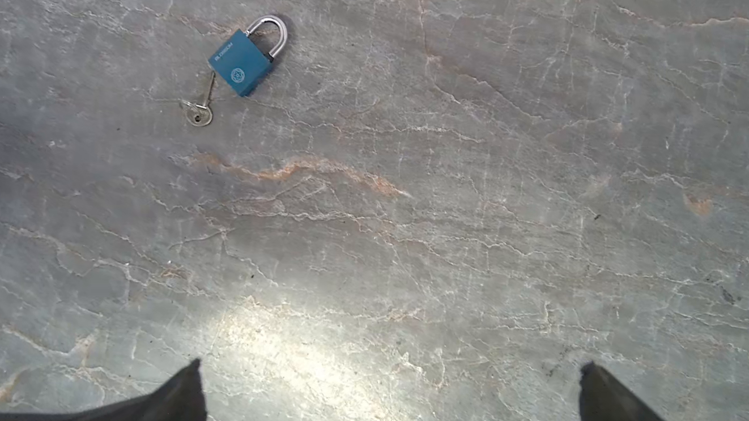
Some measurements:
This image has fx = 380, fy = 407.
Am I, at my fingertips, closer than 64 cm to the silver key at pixel (199, 114)? (yes/no) yes
